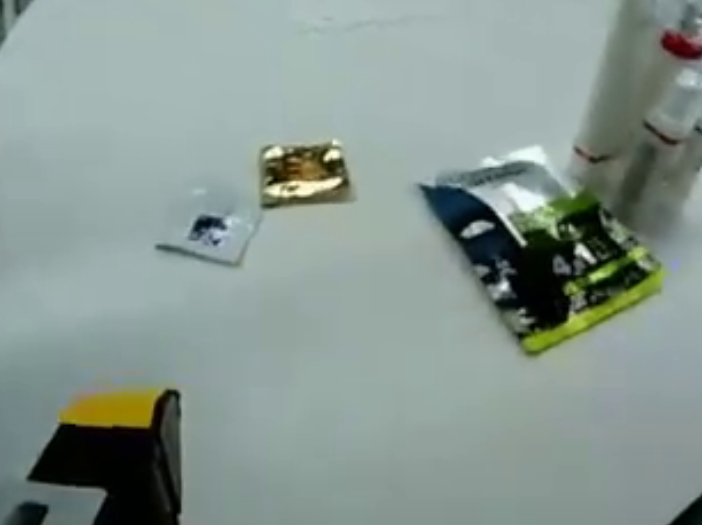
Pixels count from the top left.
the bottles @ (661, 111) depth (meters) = 0.251
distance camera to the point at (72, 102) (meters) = 0.425
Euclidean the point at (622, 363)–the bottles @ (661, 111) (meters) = 0.162
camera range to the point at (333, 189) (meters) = 0.347
